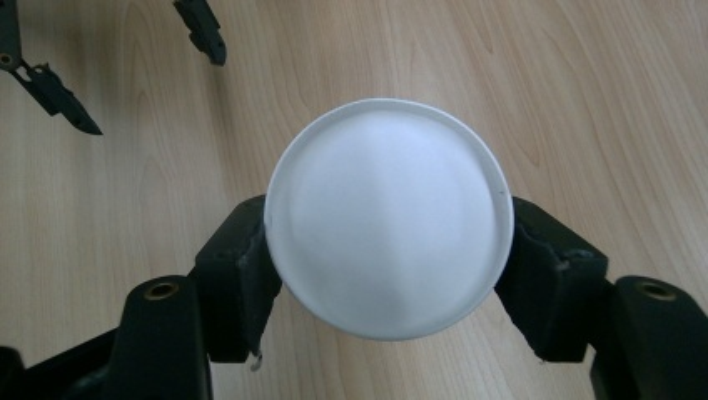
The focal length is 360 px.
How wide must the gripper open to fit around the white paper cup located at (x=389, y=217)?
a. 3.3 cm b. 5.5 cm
b.
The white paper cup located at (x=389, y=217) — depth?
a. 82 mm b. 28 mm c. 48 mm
a.
